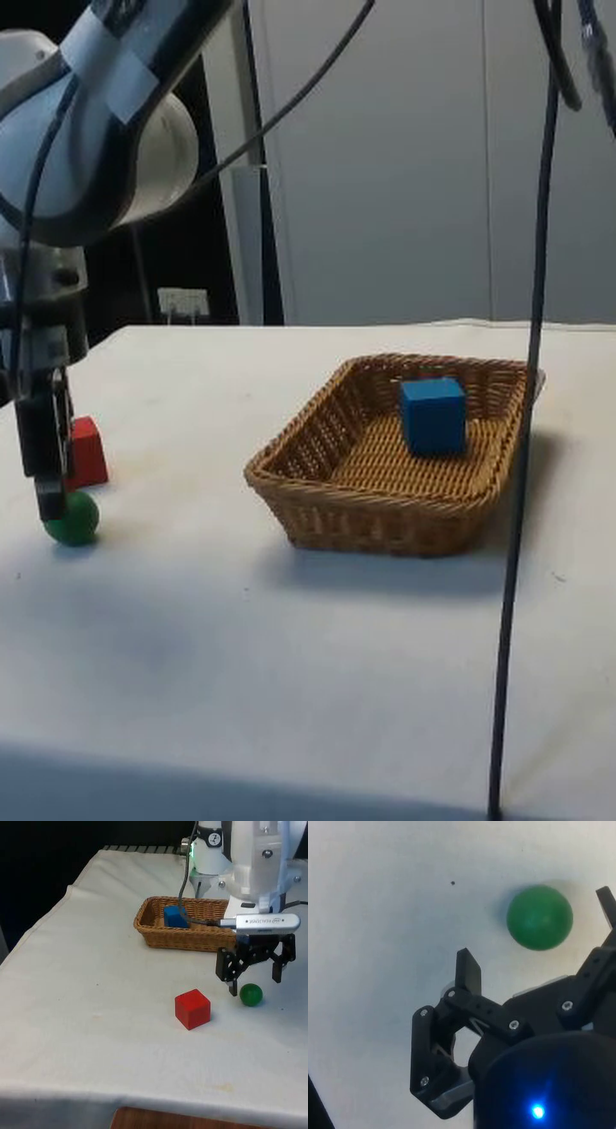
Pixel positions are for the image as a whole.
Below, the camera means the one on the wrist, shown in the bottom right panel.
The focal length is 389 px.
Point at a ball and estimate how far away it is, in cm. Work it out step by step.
Position in the image: (540, 916)
Opposite edges: (506, 917), (572, 917)
Apparent size = 572 - 506 = 66 px
True size ~ 4.3 cm
Depth = focal length * true size / apparent size = 389 * 4.3 / 66 = 25.3 cm
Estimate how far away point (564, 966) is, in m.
0.32
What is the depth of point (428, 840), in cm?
25.7
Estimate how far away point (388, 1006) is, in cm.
35.8
